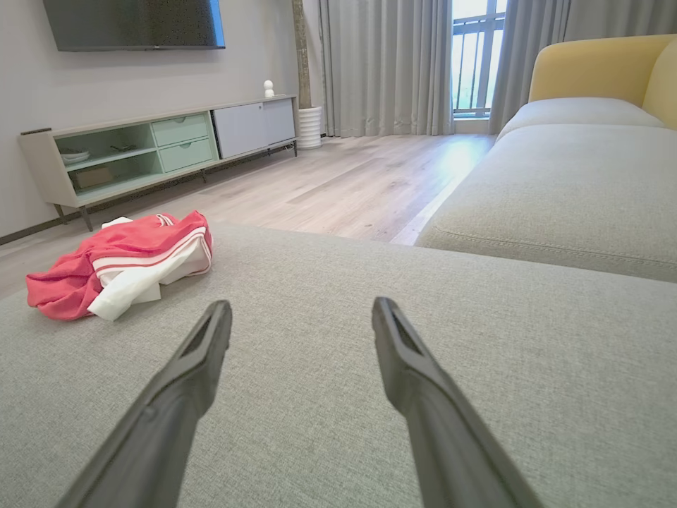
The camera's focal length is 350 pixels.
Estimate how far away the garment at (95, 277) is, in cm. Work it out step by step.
Physical span ≈ 19.9 cm
Endpoints: (35, 306), (207, 225)
Span in the image = √((207 − 35)² + (306 − 225)²) = 190 px
Distance from the camera = focal length × physical span ÷ span in the image = 350 × 19.9 ÷ 190 = 36.7 cm
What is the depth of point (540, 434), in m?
0.187
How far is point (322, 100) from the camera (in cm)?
388.9
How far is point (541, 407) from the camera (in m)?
0.201
